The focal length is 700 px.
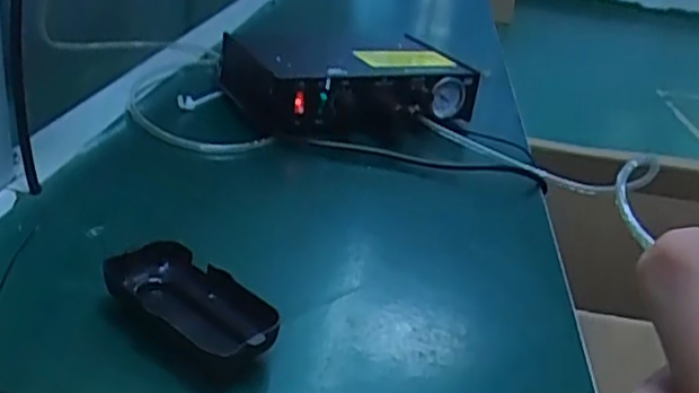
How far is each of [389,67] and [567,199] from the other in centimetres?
22.3

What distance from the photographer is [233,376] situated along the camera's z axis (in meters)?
0.381

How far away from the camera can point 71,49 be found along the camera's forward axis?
79.0 centimetres

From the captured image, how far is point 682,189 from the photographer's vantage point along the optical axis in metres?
1.018

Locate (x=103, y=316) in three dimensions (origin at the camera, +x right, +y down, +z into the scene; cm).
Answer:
(-14.3, 6.9, 40.7)

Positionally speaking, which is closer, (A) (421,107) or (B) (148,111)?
(B) (148,111)

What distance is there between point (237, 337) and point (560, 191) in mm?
385

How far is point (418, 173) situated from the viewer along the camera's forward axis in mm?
659

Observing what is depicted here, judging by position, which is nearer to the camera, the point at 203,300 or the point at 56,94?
the point at 203,300

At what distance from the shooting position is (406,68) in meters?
0.740

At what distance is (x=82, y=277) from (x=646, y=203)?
814 millimetres

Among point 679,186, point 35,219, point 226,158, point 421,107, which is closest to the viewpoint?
point 35,219

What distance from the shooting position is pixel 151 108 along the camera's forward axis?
676 mm

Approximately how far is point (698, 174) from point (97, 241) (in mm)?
868

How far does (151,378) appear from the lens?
370 mm

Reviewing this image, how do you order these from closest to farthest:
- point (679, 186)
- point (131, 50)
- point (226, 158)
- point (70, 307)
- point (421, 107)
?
point (70, 307)
point (226, 158)
point (421, 107)
point (131, 50)
point (679, 186)

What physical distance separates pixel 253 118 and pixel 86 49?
24.5 centimetres

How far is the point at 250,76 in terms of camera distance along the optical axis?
28.47 inches

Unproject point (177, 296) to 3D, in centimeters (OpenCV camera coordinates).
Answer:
(-10.4, 6.0, 42.5)

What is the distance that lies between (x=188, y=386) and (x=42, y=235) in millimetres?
188

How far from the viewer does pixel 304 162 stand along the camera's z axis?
654 mm

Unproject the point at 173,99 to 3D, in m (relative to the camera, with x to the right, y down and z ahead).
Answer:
(-0.176, -0.096, 0.702)

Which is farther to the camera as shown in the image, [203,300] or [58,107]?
[58,107]
